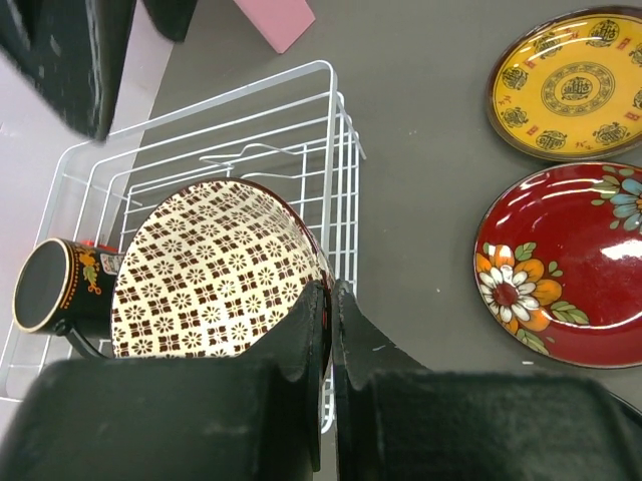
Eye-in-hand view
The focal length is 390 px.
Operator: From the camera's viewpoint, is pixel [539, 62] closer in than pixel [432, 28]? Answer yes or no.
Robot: Yes
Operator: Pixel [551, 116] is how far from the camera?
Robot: 347 millimetres
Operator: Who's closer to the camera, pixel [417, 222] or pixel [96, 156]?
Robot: Pixel [417, 222]
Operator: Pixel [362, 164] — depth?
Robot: 428 millimetres
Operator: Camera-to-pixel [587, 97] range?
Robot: 338 millimetres
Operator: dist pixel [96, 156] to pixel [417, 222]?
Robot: 495 millimetres
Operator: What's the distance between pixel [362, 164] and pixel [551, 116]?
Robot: 183 millimetres
